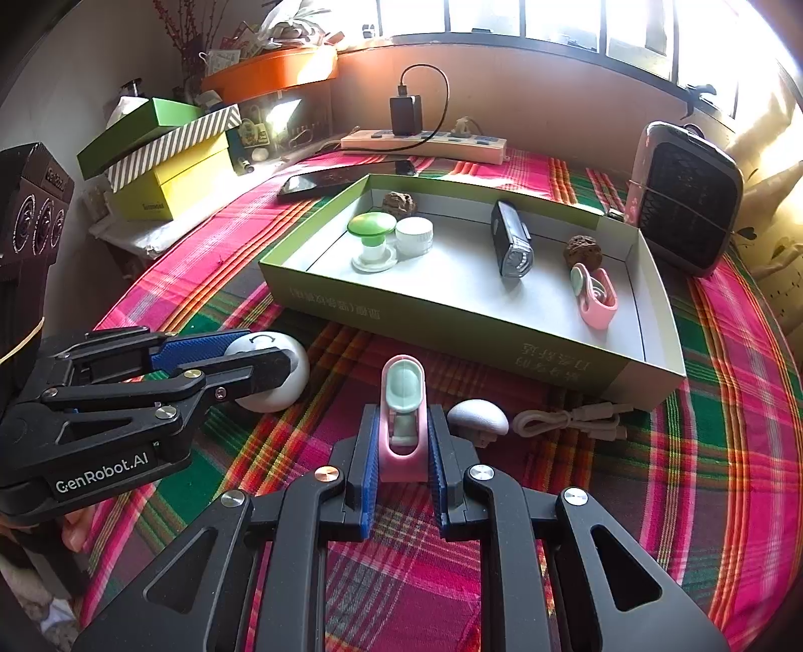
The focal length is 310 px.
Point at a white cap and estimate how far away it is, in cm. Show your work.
Location: (414, 236)
Edge pixels: (395, 237), (432, 237)
Span in pixels = 432 - 395 = 37 px
Actual span ≈ 2.6 cm
Distance = focal length · actual span / span in pixels = 310 · 2.6 / 37 = 21.8 cm
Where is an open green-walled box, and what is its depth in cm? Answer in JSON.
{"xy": [451, 331], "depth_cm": 14.4}
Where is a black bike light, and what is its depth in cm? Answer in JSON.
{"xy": [510, 241], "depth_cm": 17.9}
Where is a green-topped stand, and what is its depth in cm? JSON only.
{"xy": [371, 236], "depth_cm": 18.8}
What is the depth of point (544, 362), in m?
0.133
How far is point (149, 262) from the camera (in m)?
0.312
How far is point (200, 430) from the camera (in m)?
0.138
